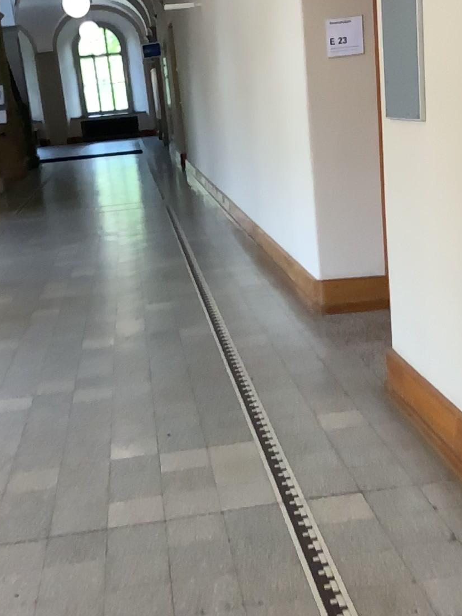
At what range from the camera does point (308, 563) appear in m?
2.69

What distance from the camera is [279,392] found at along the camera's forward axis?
4205mm

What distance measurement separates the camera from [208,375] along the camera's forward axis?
14.9 ft

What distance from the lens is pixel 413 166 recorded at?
11.2 ft

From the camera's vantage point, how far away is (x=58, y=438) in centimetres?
391

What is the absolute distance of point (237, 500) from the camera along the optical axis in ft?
10.4

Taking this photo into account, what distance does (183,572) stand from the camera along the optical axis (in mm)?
2709

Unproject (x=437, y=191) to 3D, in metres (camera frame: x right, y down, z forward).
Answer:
(0.74, -0.41, 3.17)

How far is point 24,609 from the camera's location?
2.58 metres

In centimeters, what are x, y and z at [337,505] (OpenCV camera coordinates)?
(37, 68, 305)

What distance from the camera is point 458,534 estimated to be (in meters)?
2.78

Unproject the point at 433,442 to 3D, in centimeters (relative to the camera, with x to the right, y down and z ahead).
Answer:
(77, 51, 337)
